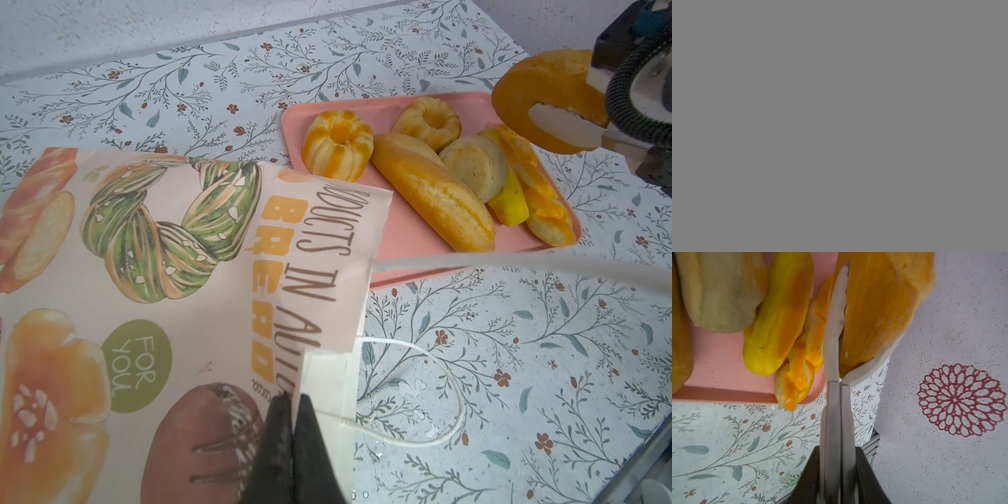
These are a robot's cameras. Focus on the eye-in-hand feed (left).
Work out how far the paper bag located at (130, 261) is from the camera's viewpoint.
12.7cm
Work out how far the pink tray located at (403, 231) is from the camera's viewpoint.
38.1cm
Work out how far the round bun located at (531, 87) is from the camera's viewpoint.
32.4cm
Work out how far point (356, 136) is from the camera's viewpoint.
36.5cm
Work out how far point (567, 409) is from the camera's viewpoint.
35.4cm
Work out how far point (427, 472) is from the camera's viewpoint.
28.6cm
